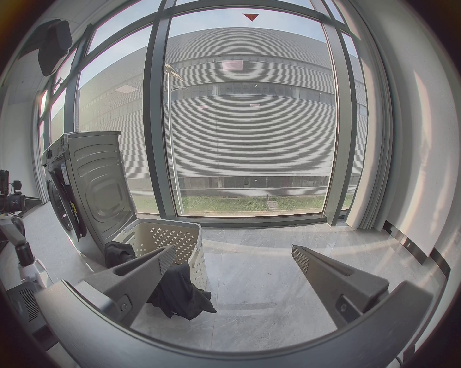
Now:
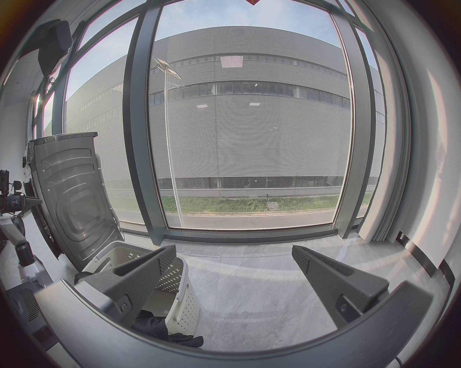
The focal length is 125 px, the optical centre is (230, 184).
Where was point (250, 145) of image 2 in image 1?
[248, 145]
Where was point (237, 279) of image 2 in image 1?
[237, 254]
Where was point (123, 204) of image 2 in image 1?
[136, 196]
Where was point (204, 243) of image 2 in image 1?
[209, 228]
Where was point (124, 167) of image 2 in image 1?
[139, 162]
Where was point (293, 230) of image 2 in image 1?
[286, 218]
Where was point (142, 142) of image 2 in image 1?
[159, 141]
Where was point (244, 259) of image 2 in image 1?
[243, 239]
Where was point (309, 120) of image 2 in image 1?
[296, 123]
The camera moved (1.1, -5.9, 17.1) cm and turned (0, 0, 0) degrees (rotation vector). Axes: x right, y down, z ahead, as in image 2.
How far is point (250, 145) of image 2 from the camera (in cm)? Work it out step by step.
Same point in image 1: (248, 145)
Lens distortion: small
With the camera's turn undone = (248, 145) rotated by (0, 0, 0) degrees = (248, 145)
Disparity in x = 248 − 250 = -2 px, too small to triangulate
Depth ≈ 71.7 cm
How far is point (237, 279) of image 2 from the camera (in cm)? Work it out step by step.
Same point in image 1: (237, 254)
Lens distortion: too large to triangulate
Depth ≈ 58.3 cm
